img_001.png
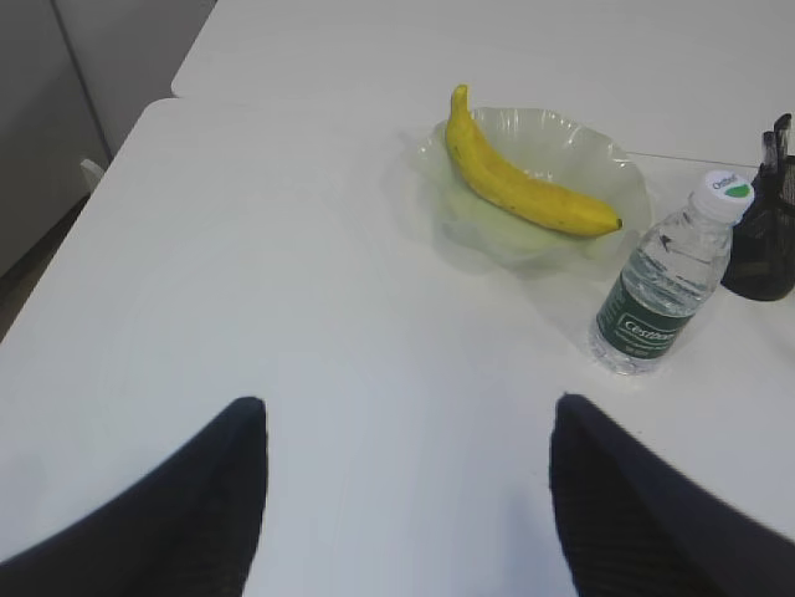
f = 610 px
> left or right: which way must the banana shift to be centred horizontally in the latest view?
left
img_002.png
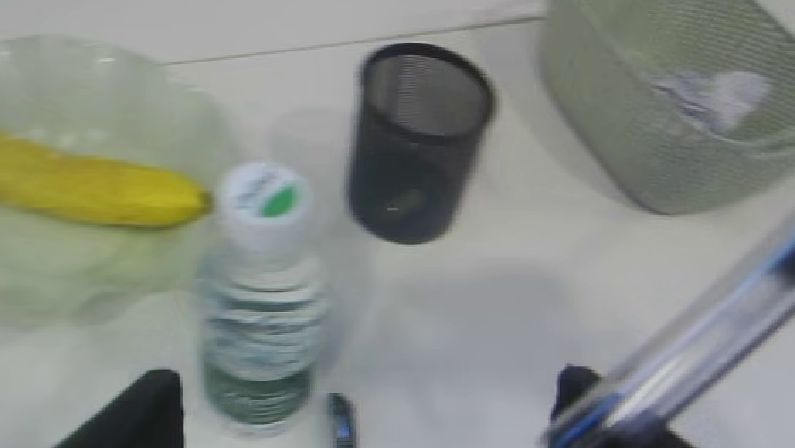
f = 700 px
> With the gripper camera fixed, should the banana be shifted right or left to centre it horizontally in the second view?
right
